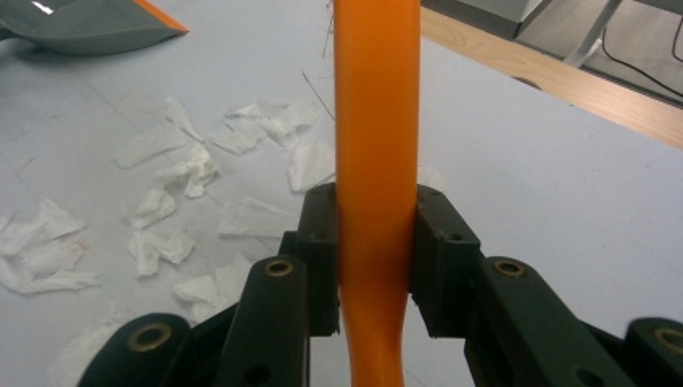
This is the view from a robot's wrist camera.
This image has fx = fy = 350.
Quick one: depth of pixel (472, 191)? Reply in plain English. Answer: The z-distance from the camera to pixel (472, 191) is 27.4 cm.
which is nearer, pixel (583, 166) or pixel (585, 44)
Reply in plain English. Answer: Checking pixel (583, 166) against pixel (585, 44), the one with less depth is pixel (583, 166).
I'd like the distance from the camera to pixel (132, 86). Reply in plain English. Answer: The z-distance from the camera to pixel (132, 86) is 34.6 cm.
